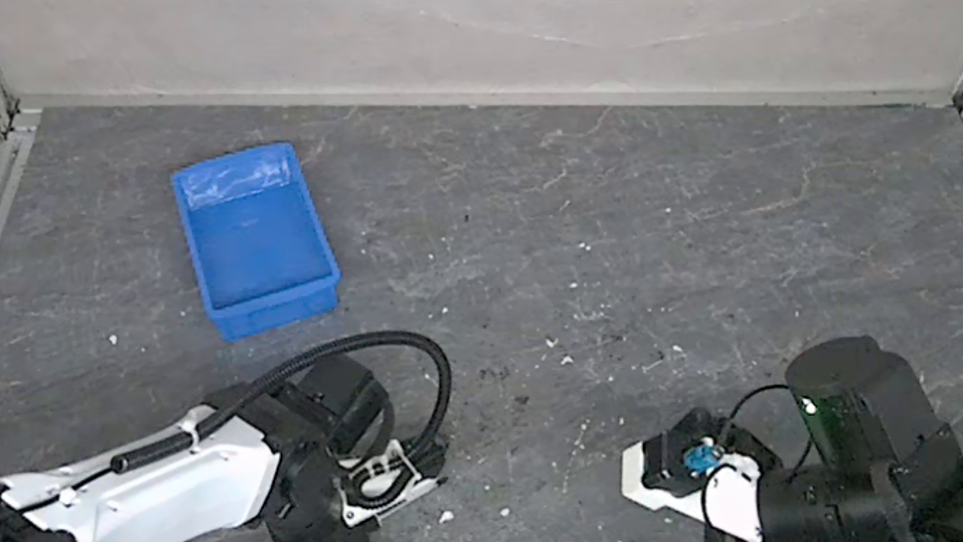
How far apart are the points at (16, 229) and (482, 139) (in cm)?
53.1
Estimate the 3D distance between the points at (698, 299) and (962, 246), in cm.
30.8
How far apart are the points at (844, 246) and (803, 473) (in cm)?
52.3
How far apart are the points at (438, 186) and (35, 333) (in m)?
0.450
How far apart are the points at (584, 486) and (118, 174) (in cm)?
62.1
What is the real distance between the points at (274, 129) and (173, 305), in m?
0.262
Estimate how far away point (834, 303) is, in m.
1.058
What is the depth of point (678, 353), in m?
1.017
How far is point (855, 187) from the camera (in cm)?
116.4
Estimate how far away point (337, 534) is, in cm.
79.3
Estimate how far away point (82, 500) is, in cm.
50.4
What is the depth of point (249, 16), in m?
1.189
